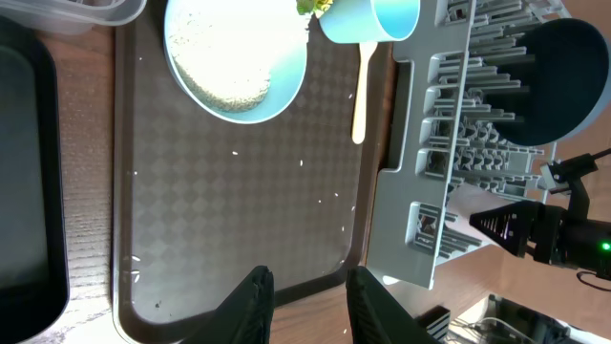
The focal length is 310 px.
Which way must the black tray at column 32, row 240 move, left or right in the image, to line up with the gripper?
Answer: right
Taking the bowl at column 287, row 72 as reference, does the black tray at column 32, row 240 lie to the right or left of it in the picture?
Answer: left
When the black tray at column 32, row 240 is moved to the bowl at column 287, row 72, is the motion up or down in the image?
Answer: up
